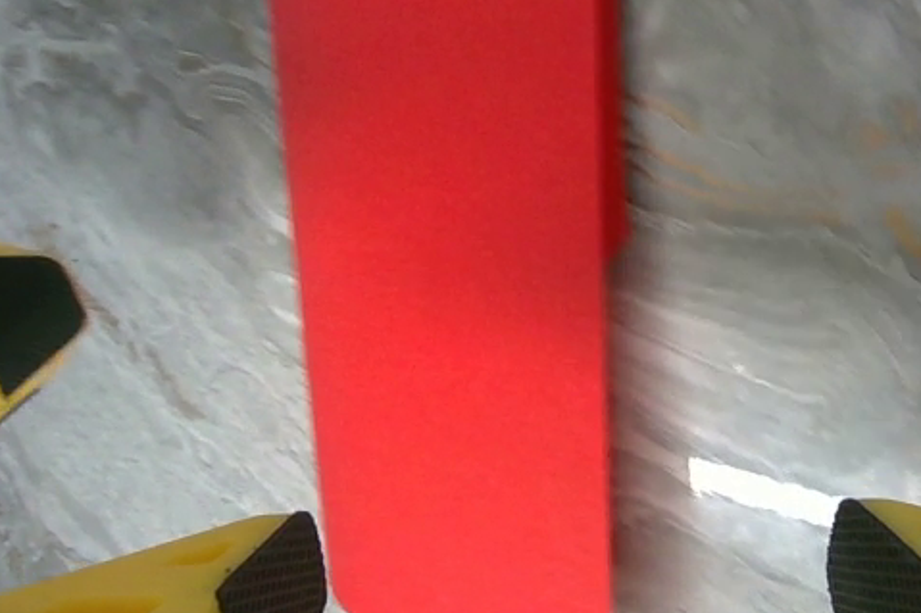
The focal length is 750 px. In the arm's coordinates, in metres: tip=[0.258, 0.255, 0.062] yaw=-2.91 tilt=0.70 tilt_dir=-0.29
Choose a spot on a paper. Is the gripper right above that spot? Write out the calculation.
Paper: pixel (458, 279)
Going straight down, the gripper lands at: (732, 433)
Gap right in the picture ≈ -0.056 m
Gap up in the picture ≈ 0.024 m
Picture right, in the arm's axes = (cos(yaw), sin(yaw)) = (cos(-2.91), sin(-2.91)) = (-0.973, -0.230)
Picture up, in the arm's axes = (-sin(yaw), cos(yaw)) = (0.230, -0.973)
Move = gap right × picture right + gap up × picture up = -0.056 × (-0.973, -0.230) + 0.024 × (0.230, -0.973) = (0.060, -0.010) m
Target = tip + move = (0.258, 0.255) + (0.060, -0.010) = (0.318, 0.245) m
Distance to move = √(0.060² + (-0.010)²) = 0.061 m
Lined up (within 0.02 m)? 0.061 ≥ 0.02, so no
